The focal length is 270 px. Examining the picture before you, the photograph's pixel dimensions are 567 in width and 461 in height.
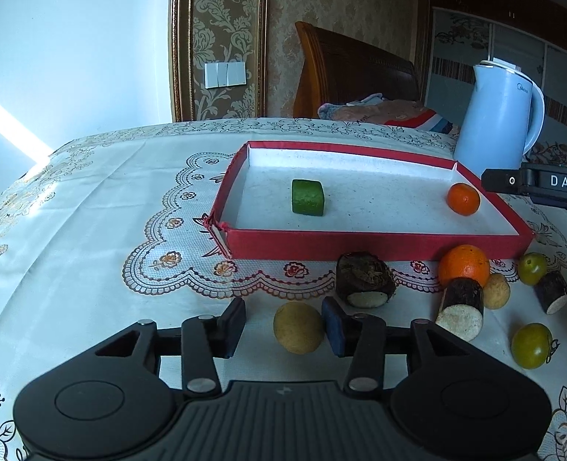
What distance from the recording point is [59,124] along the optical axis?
21.72 inches

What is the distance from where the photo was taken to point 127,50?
0.58m

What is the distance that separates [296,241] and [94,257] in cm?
17.3

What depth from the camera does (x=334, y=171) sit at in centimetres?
34.8

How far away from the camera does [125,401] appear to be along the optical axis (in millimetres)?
47

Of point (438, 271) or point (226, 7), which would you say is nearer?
point (438, 271)

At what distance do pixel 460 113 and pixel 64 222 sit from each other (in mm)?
3878

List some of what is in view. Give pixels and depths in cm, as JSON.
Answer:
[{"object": "shallow red tray", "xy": [374, 247], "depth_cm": 19.9}, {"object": "tan round fruit", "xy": [298, 327], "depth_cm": 12.8}, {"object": "green cut fruit chunk", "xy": [307, 197], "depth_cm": 24.6}, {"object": "small tangerine", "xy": [463, 199], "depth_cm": 27.1}, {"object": "tabletop", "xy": [102, 229], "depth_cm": 23.3}]

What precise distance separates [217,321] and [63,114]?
32.85 inches

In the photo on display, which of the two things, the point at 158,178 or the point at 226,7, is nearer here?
the point at 158,178

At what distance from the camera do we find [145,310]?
163 millimetres

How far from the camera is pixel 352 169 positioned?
35.6cm

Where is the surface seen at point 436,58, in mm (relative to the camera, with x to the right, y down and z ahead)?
(1974, -2235, 2647)

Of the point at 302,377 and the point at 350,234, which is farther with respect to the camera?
the point at 350,234

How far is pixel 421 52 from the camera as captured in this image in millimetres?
2226

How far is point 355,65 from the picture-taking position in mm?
1317

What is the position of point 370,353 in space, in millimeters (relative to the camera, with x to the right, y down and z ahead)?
(26, 36, 72)

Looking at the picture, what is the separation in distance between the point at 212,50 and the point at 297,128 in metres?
0.51
